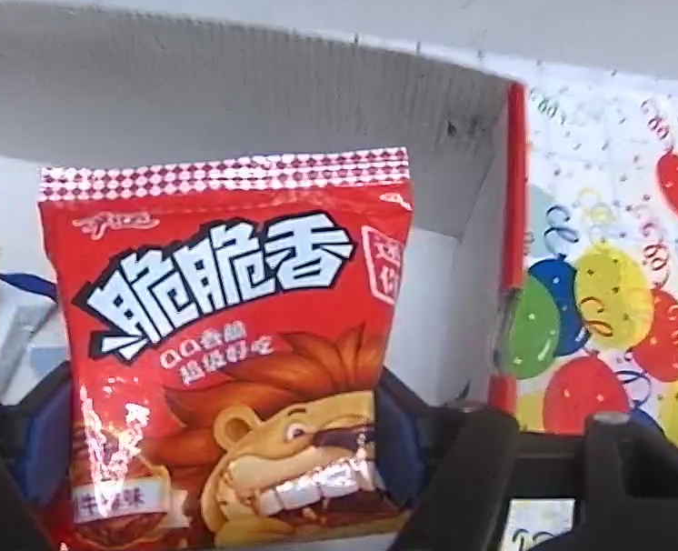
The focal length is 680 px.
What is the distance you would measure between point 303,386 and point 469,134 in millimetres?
169

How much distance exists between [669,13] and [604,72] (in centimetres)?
11.0

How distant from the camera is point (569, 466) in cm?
9.2

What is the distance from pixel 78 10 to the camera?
0.805ft

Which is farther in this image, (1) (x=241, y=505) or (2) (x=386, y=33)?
(2) (x=386, y=33)

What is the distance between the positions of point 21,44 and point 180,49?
7.7 cm

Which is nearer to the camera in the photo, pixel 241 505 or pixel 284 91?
pixel 241 505

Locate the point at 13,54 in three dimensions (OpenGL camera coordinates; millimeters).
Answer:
(-145, 99, -268)

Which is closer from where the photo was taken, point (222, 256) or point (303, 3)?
point (222, 256)

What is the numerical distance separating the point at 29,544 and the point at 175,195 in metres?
0.100

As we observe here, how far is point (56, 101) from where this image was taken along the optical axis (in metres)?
0.291

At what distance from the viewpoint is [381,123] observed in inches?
10.75

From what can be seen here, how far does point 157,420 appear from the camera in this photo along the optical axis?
12.6 centimetres

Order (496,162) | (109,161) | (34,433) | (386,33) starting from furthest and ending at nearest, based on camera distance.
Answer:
(386,33)
(109,161)
(496,162)
(34,433)

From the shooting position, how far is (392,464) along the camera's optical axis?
0.383ft

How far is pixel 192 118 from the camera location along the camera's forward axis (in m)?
0.289

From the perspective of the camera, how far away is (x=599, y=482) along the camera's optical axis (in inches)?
3.10

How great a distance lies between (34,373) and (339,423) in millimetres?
204

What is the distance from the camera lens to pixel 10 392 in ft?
0.895

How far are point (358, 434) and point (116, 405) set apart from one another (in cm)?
4.7

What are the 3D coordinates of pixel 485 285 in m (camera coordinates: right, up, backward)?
(0.052, -0.004, -0.234)

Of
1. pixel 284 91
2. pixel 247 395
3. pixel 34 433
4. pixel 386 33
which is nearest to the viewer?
pixel 34 433

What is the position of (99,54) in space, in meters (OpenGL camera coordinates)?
(-0.100, 0.094, -0.264)
